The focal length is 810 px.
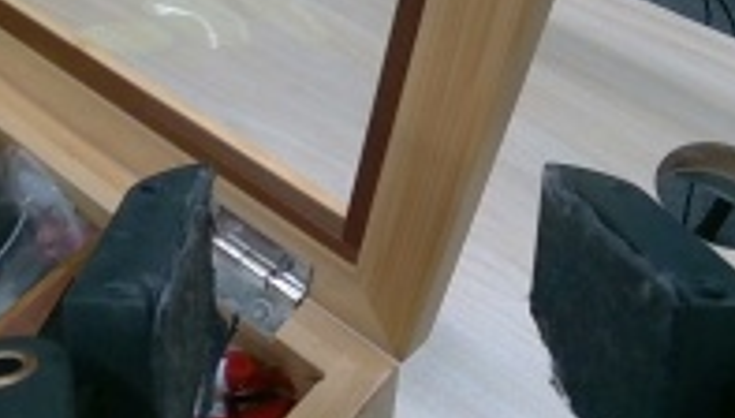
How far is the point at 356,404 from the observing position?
0.589 ft

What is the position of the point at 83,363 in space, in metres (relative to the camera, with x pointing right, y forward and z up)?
(-0.024, 0.068, -0.013)

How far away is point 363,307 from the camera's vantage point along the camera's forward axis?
0.186m

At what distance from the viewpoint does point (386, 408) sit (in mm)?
195

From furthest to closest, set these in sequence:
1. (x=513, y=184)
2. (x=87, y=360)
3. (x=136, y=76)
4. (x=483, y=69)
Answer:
(x=513, y=184), (x=136, y=76), (x=483, y=69), (x=87, y=360)

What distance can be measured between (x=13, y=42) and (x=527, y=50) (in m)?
0.156

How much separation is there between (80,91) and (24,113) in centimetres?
2.4

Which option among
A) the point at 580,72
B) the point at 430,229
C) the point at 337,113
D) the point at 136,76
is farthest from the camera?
the point at 580,72

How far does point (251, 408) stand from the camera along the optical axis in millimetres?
208

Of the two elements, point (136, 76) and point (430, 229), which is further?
point (136, 76)

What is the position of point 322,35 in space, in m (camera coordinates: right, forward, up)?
(-0.010, 0.182, 0.039)

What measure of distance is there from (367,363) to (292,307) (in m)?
0.022

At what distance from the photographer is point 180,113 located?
20.4 centimetres

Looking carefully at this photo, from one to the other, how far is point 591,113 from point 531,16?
0.209m

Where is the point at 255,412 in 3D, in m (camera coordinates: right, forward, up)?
(-0.029, 0.207, -0.051)

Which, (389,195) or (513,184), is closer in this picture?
(389,195)

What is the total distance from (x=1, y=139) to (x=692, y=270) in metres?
0.201

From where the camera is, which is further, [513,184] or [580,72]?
[580,72]

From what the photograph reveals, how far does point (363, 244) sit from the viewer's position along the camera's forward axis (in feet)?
0.582

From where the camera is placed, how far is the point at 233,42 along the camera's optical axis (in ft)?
0.649

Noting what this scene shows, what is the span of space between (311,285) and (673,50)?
0.235 metres

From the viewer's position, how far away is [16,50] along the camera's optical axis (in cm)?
22.6

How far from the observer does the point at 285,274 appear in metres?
0.197
